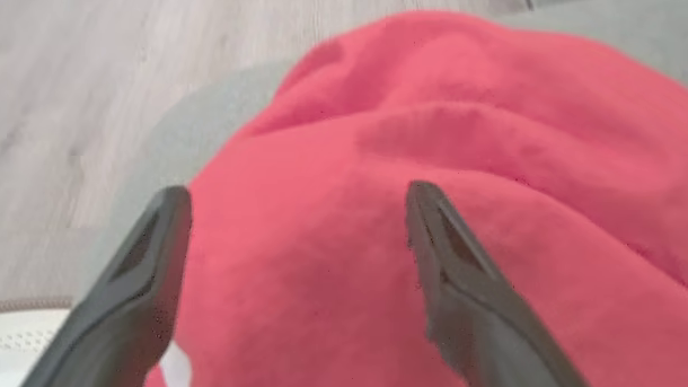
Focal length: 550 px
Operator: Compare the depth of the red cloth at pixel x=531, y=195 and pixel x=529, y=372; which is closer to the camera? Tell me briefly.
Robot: I'd say pixel x=529, y=372.
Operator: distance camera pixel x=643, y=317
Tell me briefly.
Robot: It's roughly 11.0 centimeters from the lens.
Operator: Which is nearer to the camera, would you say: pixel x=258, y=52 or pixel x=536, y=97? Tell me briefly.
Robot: I'd say pixel x=536, y=97.
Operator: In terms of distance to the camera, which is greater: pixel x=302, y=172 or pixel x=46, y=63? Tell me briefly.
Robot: The more distant is pixel x=46, y=63.
